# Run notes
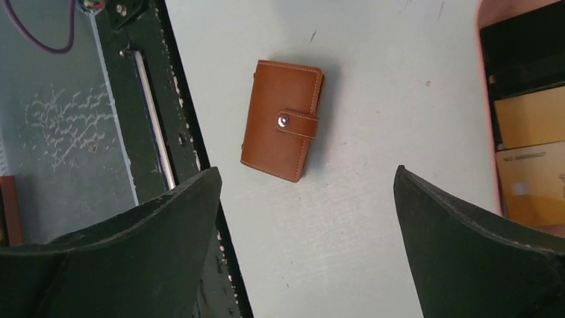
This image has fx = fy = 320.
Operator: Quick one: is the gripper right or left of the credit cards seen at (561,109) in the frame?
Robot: left
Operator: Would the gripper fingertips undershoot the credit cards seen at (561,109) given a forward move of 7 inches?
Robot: nope
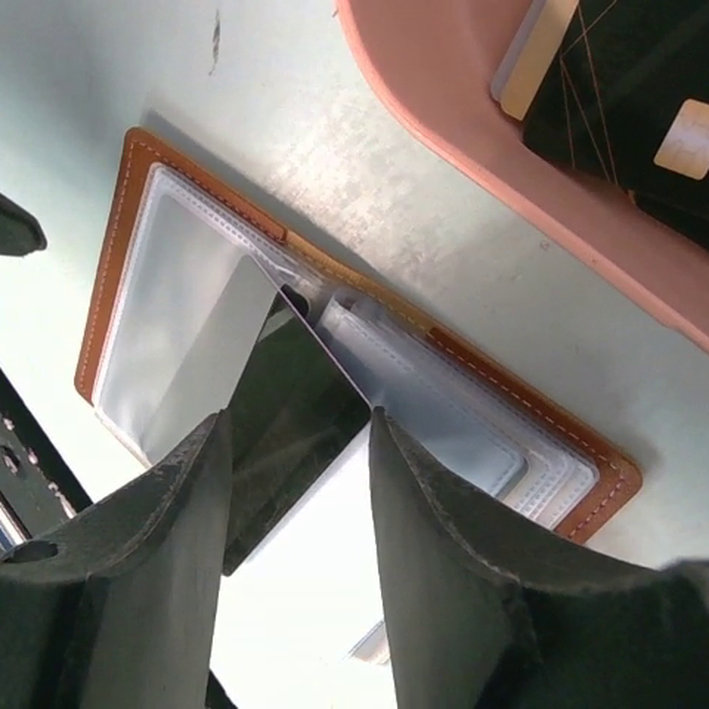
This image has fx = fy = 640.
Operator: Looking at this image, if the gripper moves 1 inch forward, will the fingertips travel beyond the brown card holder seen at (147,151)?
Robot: nope
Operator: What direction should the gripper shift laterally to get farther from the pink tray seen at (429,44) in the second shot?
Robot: left
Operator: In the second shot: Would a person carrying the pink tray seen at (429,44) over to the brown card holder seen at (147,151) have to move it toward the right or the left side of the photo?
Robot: left
